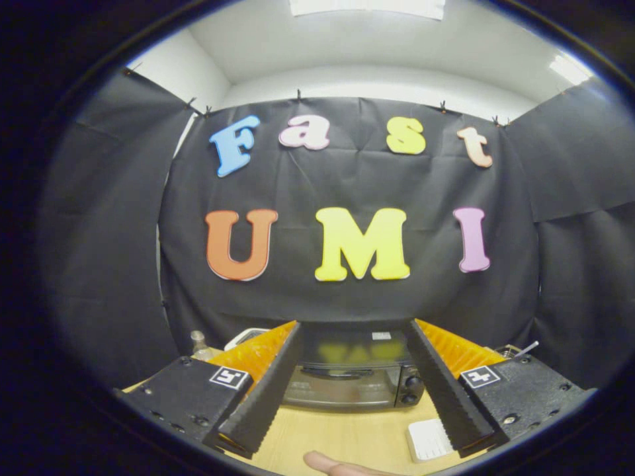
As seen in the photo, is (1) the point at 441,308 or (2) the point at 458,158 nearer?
(1) the point at 441,308

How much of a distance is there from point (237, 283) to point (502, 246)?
42.60 inches

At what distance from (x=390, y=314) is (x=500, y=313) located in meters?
0.507

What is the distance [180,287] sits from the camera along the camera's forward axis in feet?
2.500

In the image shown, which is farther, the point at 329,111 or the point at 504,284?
the point at 329,111

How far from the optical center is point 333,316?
0.690 meters

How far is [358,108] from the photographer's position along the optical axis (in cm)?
83.6

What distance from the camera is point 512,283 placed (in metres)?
0.591

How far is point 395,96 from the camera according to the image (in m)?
0.843

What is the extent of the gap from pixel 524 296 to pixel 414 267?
60.1 centimetres

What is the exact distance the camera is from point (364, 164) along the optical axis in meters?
0.796

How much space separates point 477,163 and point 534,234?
19.02 inches

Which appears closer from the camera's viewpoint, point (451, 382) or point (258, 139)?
point (451, 382)

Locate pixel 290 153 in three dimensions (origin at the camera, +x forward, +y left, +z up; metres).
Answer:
(0.836, 0.127, 0.407)

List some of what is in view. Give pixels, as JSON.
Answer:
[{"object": "wooden table", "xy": [351, 432]}]

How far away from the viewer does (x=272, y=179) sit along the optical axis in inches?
32.38

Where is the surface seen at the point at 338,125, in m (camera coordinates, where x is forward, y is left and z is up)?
(0.836, -0.069, 0.588)

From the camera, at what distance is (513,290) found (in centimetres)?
58.2
